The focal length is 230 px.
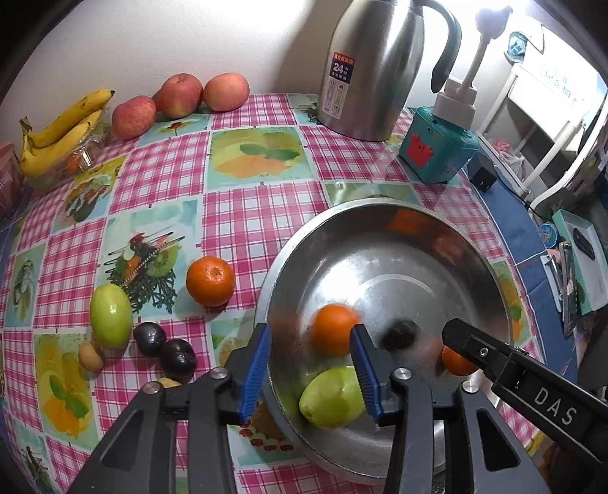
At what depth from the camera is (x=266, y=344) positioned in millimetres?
105

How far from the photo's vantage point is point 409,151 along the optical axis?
0.26 metres

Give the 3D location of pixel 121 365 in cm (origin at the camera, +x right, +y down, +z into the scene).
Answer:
(-15.2, 8.0, 13.2)

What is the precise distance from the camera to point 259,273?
184 millimetres

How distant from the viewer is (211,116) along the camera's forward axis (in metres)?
0.28

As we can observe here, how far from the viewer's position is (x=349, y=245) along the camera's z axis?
0.20 metres

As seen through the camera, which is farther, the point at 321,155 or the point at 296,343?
the point at 321,155

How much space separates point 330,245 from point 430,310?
110 millimetres

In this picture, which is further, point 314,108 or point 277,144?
point 314,108

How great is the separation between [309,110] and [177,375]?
15.26 inches

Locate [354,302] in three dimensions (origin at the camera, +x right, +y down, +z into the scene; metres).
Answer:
(0.037, 0.028, 0.185)

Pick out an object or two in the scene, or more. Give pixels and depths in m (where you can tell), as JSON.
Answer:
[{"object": "steel bowl", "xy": [474, 243]}, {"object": "teal box", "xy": [436, 148], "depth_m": 0.221}, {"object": "steel thermos jug", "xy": [372, 68]}, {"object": "blurred orange", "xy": [330, 328], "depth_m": 0.150}, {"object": "green fruit", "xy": [329, 398], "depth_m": 0.120}, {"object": "dark plum", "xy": [399, 334], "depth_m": 0.178}]

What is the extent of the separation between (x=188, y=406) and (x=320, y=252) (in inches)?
5.65

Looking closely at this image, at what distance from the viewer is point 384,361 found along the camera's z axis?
0.280 ft

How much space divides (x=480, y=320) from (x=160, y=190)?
0.36 m

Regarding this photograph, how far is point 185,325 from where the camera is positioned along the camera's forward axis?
0.516 ft

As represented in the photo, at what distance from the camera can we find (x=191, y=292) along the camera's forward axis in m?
0.15

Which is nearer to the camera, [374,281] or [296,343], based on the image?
[296,343]
